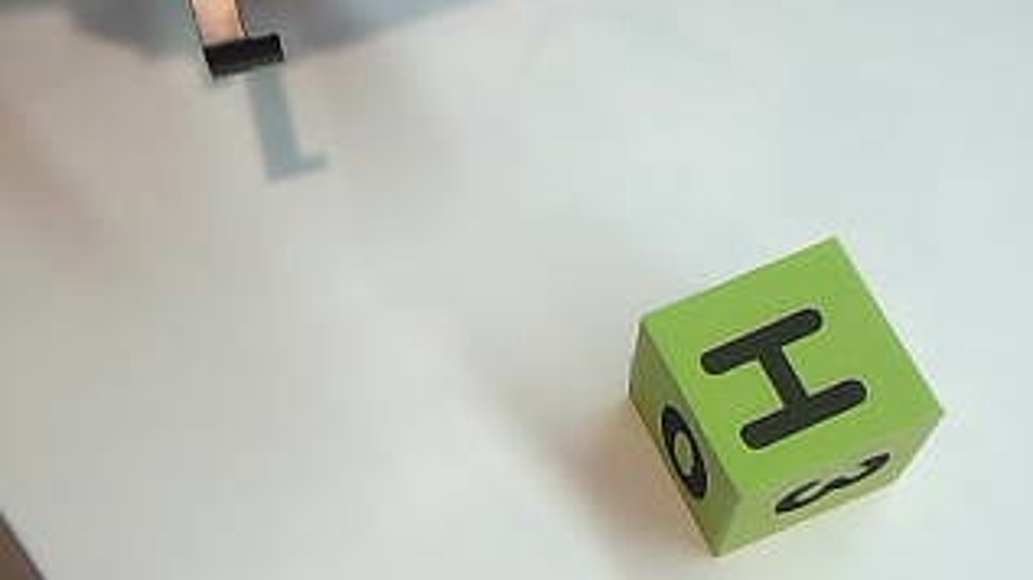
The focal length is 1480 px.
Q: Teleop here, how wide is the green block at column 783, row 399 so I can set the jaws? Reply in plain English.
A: A grasp on the green block at column 783, row 399 requires a jaw opening of about 6.3 cm.
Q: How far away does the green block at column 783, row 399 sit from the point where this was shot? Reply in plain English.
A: The distance from the camera to the green block at column 783, row 399 is 33.8 cm.
